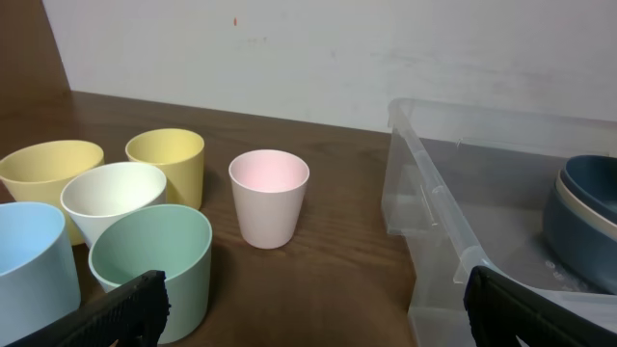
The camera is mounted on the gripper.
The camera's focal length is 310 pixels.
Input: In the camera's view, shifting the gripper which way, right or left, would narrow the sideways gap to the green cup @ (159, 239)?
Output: Left.
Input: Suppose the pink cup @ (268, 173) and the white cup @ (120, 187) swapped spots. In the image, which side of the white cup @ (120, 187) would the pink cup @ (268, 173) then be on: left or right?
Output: Left.
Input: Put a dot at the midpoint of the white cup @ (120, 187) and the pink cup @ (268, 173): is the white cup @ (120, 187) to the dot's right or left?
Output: Left.
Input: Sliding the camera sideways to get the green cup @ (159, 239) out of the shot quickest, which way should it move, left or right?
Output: Right.
